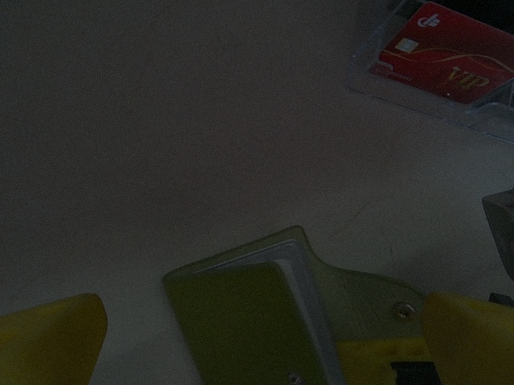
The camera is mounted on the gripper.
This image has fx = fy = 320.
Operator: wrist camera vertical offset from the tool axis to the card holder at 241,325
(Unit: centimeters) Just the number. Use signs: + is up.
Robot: -4.0
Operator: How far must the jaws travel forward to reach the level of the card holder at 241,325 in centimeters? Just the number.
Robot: 3.0
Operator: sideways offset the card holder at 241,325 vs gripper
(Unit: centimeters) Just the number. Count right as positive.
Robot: -0.9
